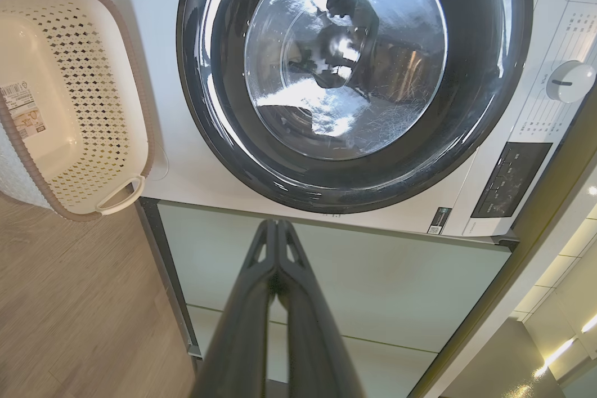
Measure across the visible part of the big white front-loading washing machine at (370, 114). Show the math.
Real size ≈ 69.6 cm
Endpoints: (158, 114), (575, 114)
Size in pixels = 575 - 158 = 417 px
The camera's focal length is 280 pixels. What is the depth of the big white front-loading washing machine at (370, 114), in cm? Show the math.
Depth = focal length · real size / size in pixels = 280 · 69.6 / 417 = 46.7 cm
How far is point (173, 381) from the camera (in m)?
1.016
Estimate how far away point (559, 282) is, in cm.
123.8
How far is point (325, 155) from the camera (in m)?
0.490
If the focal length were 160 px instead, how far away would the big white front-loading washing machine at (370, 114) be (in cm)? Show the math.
Depth = focal length · real size / size in pixels = 160 · 69.6 / 417 = 26.7 cm
